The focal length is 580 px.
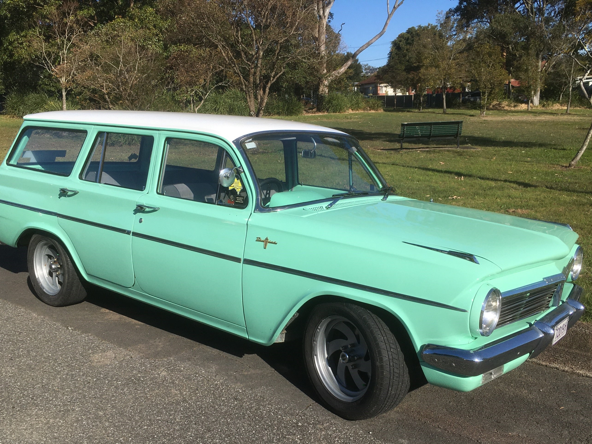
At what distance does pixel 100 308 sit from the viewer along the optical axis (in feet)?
16.8

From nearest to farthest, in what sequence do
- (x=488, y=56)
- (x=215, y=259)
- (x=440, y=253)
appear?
1. (x=440, y=253)
2. (x=215, y=259)
3. (x=488, y=56)

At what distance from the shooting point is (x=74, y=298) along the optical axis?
4.96m

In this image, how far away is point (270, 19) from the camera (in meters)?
15.6

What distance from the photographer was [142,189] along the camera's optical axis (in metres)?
4.20

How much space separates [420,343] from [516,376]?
1369mm

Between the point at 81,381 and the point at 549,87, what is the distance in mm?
59020

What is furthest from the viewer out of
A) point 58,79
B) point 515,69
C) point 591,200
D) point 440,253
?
point 515,69

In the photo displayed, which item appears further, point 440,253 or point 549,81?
point 549,81

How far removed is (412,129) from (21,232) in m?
13.8

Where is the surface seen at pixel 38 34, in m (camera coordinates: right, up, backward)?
(-11.50, 8.37, -25.96)

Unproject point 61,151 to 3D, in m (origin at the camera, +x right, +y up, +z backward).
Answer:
(-2.01, 0.60, -4.98)

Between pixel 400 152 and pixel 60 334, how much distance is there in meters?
12.9

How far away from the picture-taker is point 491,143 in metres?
18.8

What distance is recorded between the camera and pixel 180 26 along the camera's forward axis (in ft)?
54.3

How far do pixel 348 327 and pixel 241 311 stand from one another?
0.71m

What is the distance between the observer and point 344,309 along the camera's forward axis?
3.18 m

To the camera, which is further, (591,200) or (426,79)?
(426,79)

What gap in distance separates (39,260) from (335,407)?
3117mm

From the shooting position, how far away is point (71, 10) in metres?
24.6

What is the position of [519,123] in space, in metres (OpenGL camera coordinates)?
(11.82, 5.23, -30.92)

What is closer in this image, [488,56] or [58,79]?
[58,79]

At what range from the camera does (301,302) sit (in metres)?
3.34
